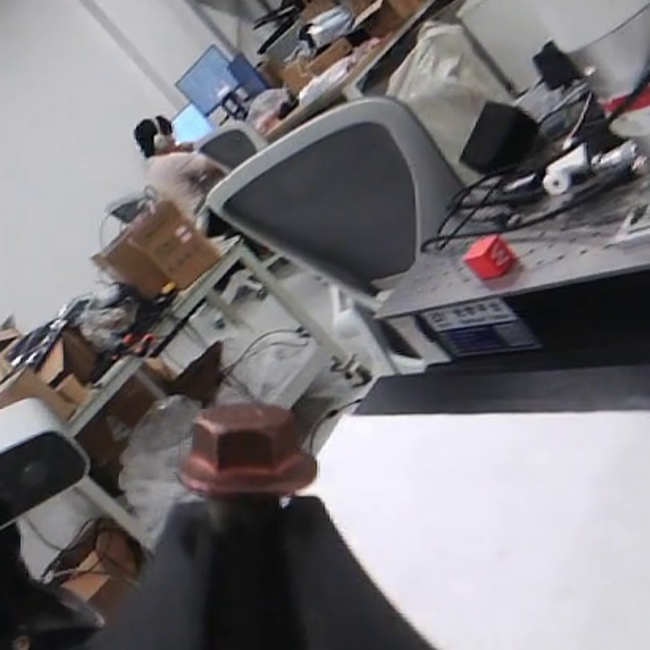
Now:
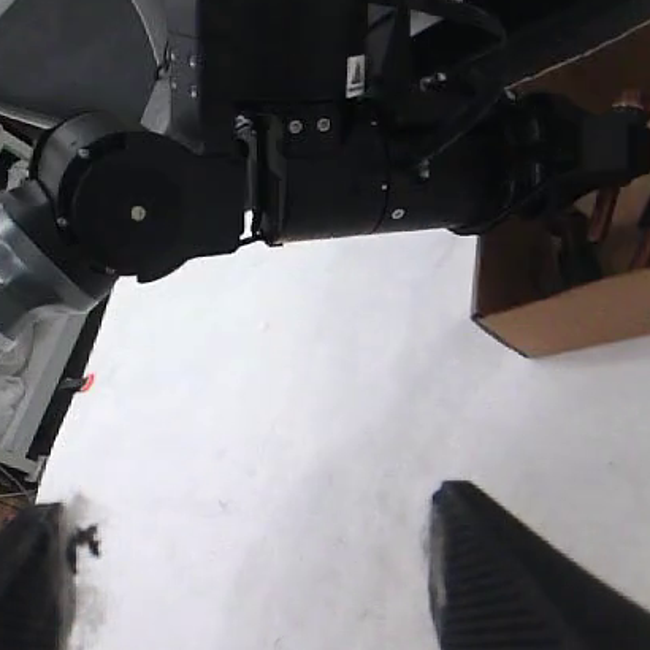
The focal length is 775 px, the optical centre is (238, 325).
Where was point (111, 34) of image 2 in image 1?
[381, 193]
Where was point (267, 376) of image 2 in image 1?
[481, 611]
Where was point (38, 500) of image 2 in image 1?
hidden
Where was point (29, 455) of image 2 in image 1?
hidden
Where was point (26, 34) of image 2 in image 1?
[302, 176]
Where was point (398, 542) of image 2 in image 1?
out of view
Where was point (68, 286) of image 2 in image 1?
moved
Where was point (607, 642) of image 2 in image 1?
on the gripper
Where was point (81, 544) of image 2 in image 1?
out of view
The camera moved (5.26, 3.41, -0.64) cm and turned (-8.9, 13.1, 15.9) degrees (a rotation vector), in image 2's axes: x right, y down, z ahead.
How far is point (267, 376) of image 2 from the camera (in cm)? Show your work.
In image 1: (481, 611)
Lens distortion: small
With the camera's turn undone = (481, 611) rotated by (8.9, -13.1, -15.9) degrees = (339, 424)
Shift in x = 339 - 267 = 72 px
Pixels from centre = 339 - 238 = 101 px
Depth = (focal length * move right - pixels from centre * move ahead) / shift = (775 * 5.26 - 101 * (-0.64)) / 72 = (4076.5 - (-64.64)) / 72 = 4141.14 / 72 = 57.5 cm
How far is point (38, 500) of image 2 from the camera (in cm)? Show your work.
In image 1: hidden, so can't triangulate
Depth: about 77.7 cm
